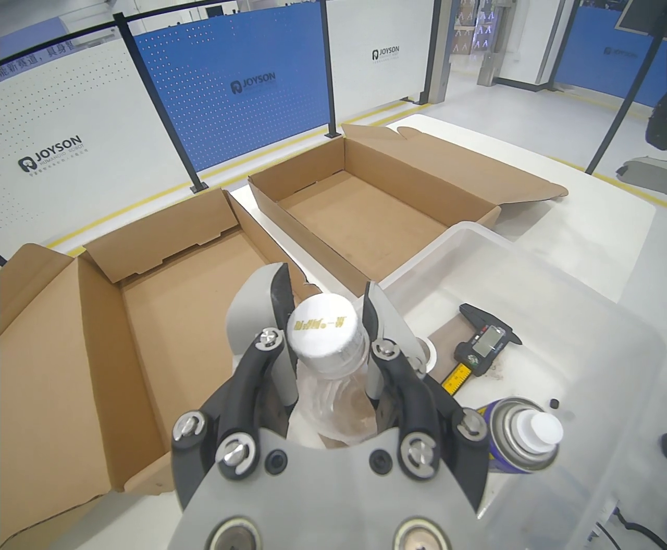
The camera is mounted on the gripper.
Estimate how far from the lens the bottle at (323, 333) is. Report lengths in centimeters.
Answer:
11.3
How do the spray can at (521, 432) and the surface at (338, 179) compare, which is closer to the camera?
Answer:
spray can at (521, 432)
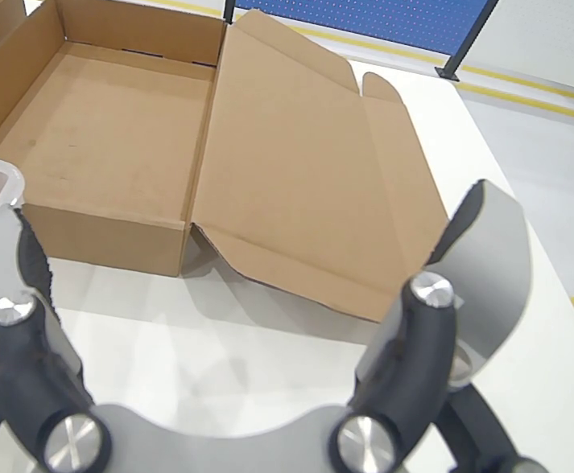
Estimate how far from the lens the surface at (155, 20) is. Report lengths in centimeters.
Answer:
42.9
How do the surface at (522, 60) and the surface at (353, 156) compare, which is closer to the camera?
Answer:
surface at (353, 156)
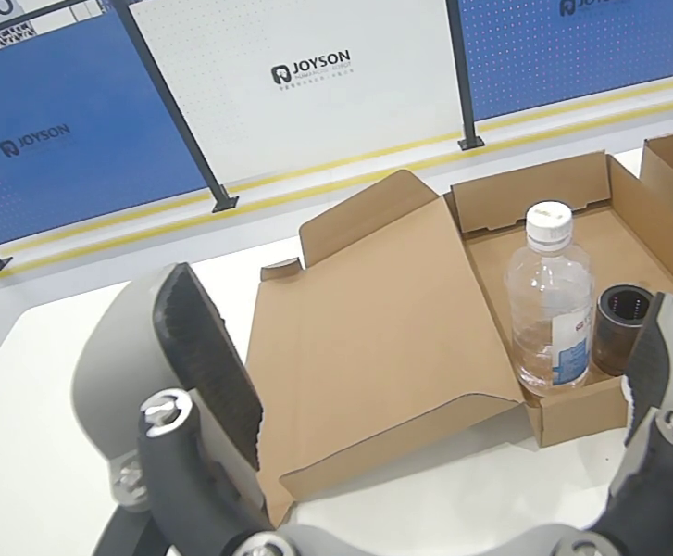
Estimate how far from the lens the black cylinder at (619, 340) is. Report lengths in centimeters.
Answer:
32.8
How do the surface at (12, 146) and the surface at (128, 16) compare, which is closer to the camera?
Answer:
surface at (128, 16)
